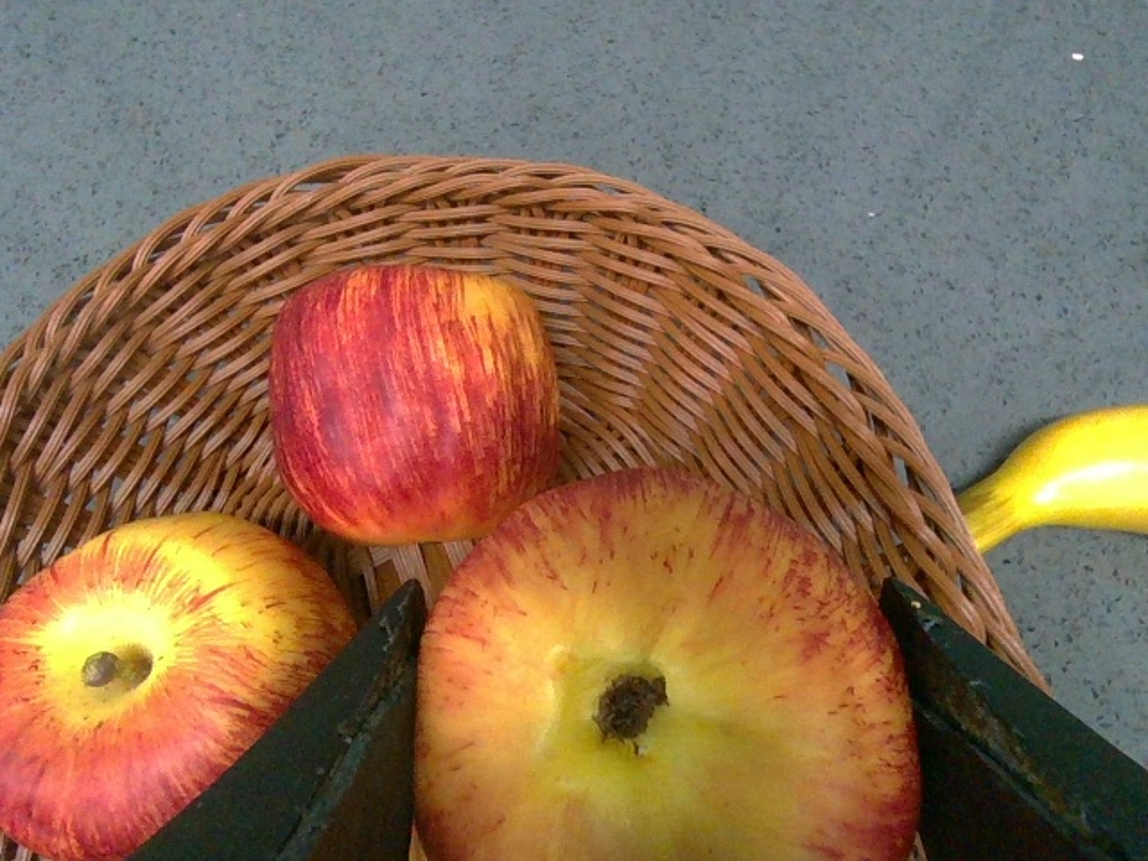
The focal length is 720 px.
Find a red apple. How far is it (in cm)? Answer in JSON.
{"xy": [413, 386], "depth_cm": 15.1}
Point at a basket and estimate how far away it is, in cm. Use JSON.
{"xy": [704, 363], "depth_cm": 19.9}
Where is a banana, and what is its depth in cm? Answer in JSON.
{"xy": [1078, 474], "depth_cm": 20.6}
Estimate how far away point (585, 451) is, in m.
0.224
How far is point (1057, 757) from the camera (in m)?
0.066
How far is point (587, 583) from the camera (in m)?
0.084
